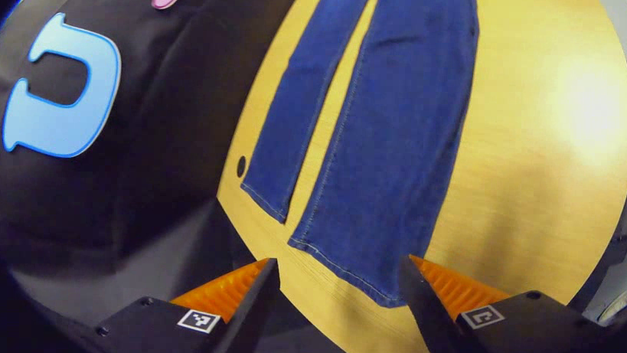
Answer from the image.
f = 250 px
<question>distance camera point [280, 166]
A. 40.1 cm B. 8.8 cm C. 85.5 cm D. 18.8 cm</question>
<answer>A. 40.1 cm</answer>
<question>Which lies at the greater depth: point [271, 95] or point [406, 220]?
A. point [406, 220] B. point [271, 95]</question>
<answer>B. point [271, 95]</answer>
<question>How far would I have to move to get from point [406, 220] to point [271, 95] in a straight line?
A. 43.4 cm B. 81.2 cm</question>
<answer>A. 43.4 cm</answer>
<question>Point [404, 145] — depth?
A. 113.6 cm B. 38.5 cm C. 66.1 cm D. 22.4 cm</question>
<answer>D. 22.4 cm</answer>
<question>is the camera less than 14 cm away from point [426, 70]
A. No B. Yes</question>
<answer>A. No</answer>
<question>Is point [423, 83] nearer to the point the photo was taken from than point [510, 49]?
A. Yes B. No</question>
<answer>B. No</answer>
